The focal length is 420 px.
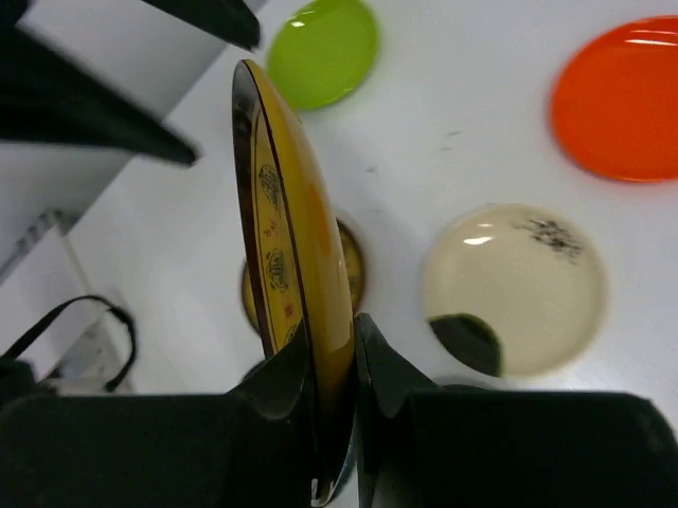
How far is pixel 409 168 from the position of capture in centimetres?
43.6

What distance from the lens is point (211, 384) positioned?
47.7 cm

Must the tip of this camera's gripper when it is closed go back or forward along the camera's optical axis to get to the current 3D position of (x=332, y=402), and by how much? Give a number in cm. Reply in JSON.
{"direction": "back", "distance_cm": 5.5}

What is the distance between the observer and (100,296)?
1.882ft

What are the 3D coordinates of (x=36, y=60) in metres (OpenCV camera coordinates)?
(-0.096, -0.062, 0.128)

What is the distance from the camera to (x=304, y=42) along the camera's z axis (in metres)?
0.52

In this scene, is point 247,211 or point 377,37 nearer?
point 247,211

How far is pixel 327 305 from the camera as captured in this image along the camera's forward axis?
96 millimetres

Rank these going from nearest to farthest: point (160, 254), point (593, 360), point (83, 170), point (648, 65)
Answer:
1. point (593, 360)
2. point (648, 65)
3. point (160, 254)
4. point (83, 170)

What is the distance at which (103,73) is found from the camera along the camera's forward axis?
588mm

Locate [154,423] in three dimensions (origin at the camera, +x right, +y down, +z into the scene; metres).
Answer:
(-0.015, 0.013, 0.032)

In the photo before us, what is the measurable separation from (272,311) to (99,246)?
1.717 feet

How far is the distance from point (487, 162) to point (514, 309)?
144 millimetres

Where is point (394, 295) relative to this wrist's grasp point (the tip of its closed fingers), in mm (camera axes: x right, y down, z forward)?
(50, 15, 265)

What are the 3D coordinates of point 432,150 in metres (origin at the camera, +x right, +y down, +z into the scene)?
(0.089, -0.112, 0.430)

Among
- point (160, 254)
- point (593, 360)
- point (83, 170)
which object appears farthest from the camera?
point (83, 170)

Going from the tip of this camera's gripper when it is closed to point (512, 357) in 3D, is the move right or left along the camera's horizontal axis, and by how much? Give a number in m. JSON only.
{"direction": "right", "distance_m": 0.145}

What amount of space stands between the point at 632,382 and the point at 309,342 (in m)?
0.33

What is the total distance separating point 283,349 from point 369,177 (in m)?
0.37

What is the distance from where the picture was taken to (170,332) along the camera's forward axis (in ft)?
1.69

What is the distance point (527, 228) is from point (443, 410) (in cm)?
37.3

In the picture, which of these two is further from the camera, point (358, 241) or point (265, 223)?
point (358, 241)

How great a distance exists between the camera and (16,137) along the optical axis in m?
0.15

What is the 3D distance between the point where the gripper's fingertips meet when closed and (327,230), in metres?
0.05

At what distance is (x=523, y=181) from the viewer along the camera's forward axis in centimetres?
38.8

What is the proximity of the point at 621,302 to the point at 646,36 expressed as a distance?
0.24 meters

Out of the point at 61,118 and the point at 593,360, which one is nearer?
the point at 61,118
